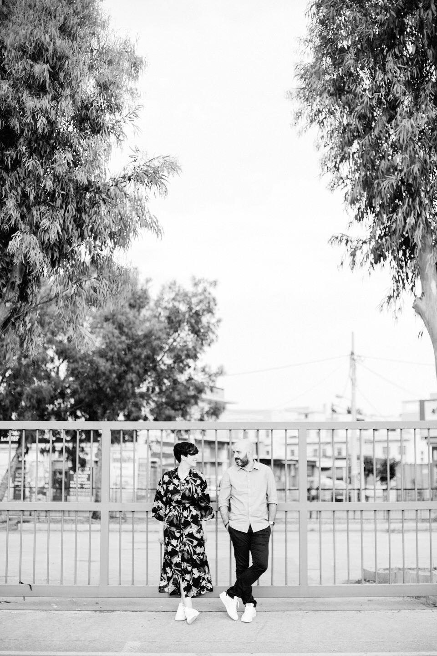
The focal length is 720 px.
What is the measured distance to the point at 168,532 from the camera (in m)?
7.05

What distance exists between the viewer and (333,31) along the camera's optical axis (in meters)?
11.5

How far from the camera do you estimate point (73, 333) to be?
49.5ft

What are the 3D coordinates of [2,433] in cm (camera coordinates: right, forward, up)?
(-264, 877, -129)

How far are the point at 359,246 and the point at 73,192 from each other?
5.06 metres

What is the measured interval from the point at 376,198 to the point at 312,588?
19.1 ft

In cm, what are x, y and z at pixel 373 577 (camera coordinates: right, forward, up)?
(241, 1116, -387)

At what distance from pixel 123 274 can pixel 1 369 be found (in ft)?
33.8

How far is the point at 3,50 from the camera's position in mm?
12430

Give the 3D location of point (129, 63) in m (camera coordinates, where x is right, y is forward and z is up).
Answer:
(-1.65, 13.35, 4.91)

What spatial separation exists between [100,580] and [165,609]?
0.91 m

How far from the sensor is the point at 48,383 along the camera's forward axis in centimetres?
2525

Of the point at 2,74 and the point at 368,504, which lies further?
the point at 2,74

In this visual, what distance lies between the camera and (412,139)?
10.5m

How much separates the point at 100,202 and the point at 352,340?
3367cm

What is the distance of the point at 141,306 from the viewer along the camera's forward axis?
27.1 meters

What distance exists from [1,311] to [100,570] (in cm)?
719

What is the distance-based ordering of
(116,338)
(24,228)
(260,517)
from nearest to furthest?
(260,517) → (24,228) → (116,338)

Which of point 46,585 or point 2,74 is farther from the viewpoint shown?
point 2,74

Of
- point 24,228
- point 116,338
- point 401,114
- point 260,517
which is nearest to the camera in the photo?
point 260,517

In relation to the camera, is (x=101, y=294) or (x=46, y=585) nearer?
(x=46, y=585)

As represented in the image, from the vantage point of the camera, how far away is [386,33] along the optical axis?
1100 cm

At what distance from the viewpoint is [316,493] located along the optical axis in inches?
1085
